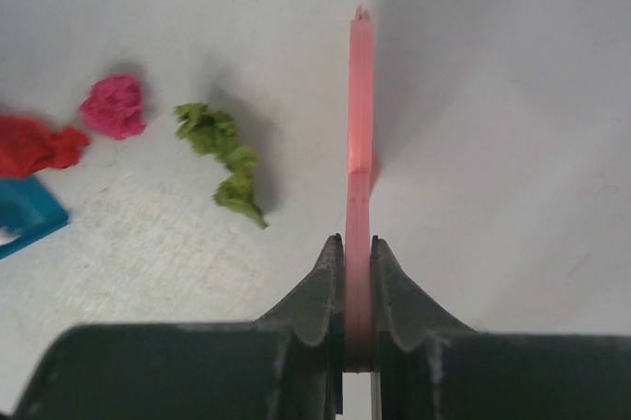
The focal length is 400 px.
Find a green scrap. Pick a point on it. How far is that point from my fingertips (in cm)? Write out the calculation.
Where the fingertips would meet: at (359, 244), depth ≈ 14.9 cm
Green scrap: at (222, 157), depth ≈ 26.5 cm
Forward = object depth − fingertip depth = 26.5 − 14.9 = 11.6 cm
Right of the fingertips ≈ -9.2 cm
Down from the fingertips ≈ -4.4 cm
Total distance = √(forward² + right² + down²) = √(11.6² + (-9.2)² + (-4.4)²) = 15.4 cm
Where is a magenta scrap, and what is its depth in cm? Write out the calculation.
Position in the image: (113, 107)
Opposite edges: (78, 110), (143, 105)
Apparent size = √((143 − 78)² + (110 − 105)²) = 65 px
Actual size ≈ 4.0 cm
Distance from the camera = focal length × actual size ÷ apparent size = 400 × 4.0 ÷ 65 = 24.6 cm
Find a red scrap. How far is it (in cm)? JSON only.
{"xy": [18, 149], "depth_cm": 23.9}
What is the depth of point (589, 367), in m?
0.033
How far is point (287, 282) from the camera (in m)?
0.313
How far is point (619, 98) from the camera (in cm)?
29.3
